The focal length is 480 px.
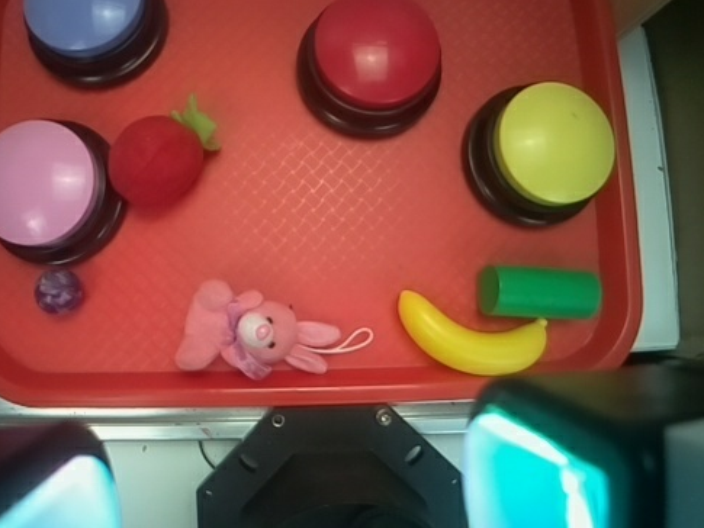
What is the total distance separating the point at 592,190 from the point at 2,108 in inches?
14.04

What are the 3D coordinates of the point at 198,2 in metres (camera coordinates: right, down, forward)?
(-0.096, -0.168, 0.294)

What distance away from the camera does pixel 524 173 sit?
272 millimetres

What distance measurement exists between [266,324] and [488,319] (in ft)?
0.439

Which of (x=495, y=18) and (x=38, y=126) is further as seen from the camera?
(x=495, y=18)

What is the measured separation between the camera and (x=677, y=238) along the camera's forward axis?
0.328 m

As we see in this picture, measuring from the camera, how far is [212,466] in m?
0.268

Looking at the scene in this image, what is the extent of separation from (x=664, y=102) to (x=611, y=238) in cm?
11.2

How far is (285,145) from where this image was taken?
29.1 centimetres

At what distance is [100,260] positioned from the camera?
269 millimetres

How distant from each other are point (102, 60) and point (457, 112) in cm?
21.7

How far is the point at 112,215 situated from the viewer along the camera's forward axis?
26.3 centimetres

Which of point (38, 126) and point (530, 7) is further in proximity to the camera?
point (530, 7)

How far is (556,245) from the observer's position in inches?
12.12

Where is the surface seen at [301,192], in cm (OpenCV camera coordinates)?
(-3.0, -4.4, 29.0)

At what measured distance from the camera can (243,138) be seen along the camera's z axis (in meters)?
0.288

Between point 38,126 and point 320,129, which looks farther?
point 320,129

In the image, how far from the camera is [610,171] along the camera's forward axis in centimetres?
28.3

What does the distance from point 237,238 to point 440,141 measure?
5.46 inches

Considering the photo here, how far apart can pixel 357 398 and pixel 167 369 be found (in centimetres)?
11.1

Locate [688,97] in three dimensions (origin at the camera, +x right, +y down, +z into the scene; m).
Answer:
(0.217, -0.107, 0.313)
